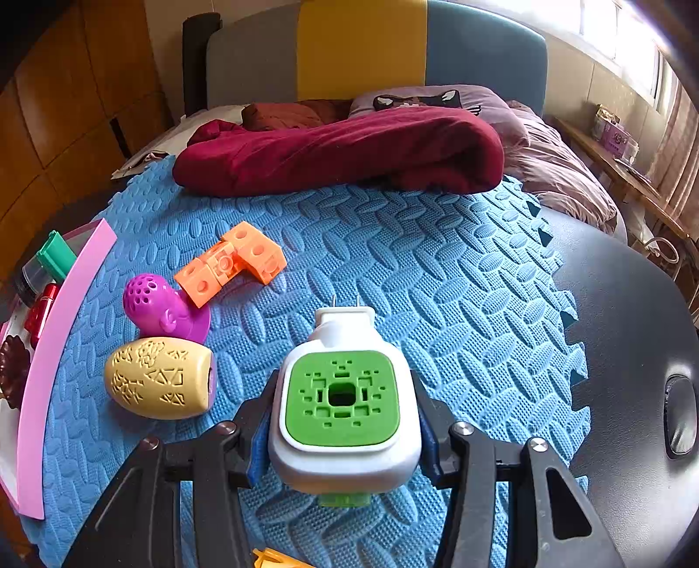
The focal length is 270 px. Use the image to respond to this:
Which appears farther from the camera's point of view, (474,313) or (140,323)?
(474,313)

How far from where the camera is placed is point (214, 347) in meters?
0.139

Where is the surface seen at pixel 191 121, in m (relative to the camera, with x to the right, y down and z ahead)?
(-0.412, -0.499, 0.515)

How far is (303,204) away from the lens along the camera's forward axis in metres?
0.210

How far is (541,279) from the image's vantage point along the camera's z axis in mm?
163

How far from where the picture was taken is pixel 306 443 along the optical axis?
0.072 metres

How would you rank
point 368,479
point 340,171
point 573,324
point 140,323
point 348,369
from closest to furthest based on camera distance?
point 368,479, point 348,369, point 140,323, point 573,324, point 340,171

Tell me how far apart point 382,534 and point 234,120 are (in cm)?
78.9

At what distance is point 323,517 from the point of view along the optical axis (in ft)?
0.302

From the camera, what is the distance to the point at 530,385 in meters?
0.120

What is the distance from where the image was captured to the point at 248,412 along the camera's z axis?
0.087 m

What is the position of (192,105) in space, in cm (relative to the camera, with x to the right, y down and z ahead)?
(-60.6, -79.9, 72.4)

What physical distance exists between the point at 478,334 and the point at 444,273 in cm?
4.6

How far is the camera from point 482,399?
120 millimetres

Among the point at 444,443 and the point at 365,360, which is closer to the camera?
the point at 444,443

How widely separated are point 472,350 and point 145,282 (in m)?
0.180

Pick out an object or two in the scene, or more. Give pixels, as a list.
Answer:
- dark tabletop [634, 315]

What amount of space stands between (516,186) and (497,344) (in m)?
0.215
